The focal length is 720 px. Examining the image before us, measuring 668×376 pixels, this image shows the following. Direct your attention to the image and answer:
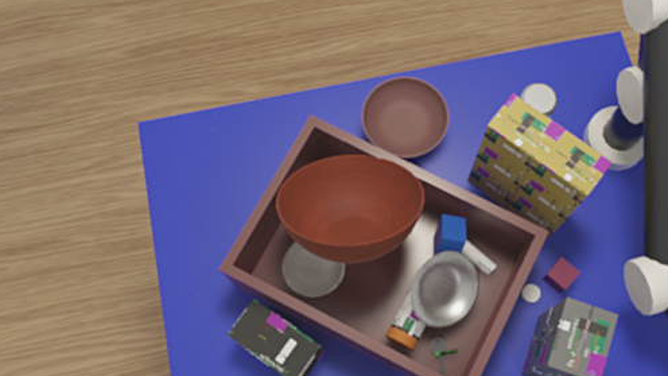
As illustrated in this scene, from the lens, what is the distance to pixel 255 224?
1.005 m

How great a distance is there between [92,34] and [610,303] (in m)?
1.802

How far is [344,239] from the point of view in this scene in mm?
997

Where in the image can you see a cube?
(560, 275)

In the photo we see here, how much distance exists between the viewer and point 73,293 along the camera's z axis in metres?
2.019

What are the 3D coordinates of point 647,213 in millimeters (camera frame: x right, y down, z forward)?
(409, 33, 909)

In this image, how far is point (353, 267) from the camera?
109.7 cm

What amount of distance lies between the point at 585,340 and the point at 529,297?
0.601ft

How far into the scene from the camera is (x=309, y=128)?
41.23 inches

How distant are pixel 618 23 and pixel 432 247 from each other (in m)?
1.448

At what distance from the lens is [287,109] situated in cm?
119.1

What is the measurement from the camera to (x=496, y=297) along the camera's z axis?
106.9 cm

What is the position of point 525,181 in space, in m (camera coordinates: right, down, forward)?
(0.267, -0.009, 0.981)

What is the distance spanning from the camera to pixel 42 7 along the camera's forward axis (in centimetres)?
231.8
